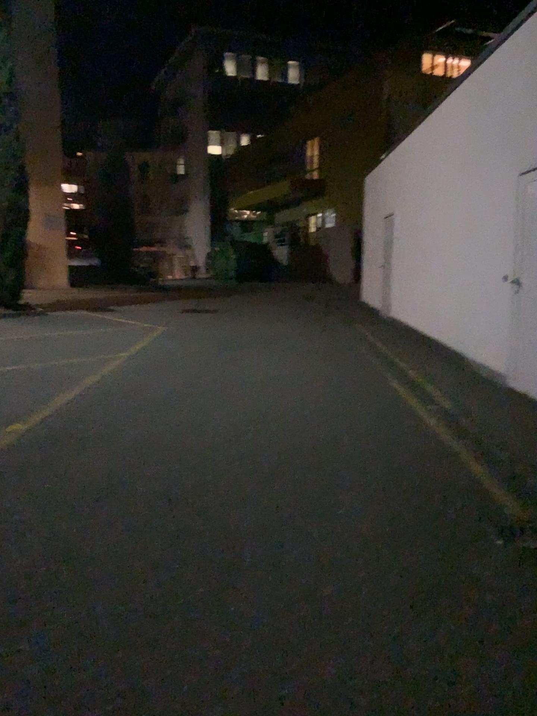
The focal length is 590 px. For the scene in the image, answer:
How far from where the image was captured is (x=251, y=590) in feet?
8.06

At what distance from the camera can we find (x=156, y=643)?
6.95 feet

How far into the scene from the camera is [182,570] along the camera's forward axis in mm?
2586

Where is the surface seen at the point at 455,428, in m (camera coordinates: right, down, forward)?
(1.50, 0.62, 4.70)

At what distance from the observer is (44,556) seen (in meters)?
2.69

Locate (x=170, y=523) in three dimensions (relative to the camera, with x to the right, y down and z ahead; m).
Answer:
(-0.50, 0.89, 3.03)

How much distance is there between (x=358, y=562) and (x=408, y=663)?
696 mm

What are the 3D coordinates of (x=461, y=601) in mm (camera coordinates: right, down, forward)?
(801, 1036, 2430)

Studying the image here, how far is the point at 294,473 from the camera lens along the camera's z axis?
12.4ft

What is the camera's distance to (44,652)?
6.77 feet

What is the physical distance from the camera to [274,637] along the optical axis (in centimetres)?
217

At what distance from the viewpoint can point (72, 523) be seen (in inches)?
119

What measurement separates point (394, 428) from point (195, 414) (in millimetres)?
1647

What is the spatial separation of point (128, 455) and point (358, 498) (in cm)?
157

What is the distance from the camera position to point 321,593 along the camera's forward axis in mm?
2463

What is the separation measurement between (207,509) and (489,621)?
4.96 feet

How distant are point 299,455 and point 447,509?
1116mm
